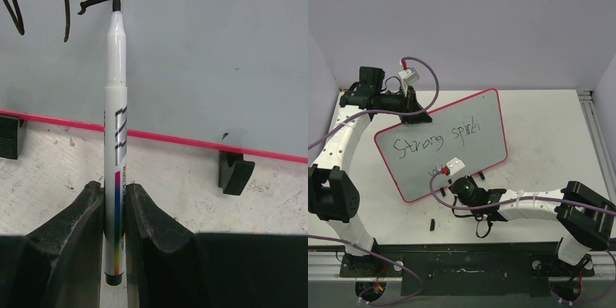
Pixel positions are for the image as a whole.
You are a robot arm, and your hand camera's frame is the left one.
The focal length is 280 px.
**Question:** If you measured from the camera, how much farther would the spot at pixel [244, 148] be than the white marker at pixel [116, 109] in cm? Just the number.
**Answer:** 8.6

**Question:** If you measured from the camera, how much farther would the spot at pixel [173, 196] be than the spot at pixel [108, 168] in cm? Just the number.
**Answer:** 8.8

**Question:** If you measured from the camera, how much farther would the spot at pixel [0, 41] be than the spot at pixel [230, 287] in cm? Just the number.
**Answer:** 9.1

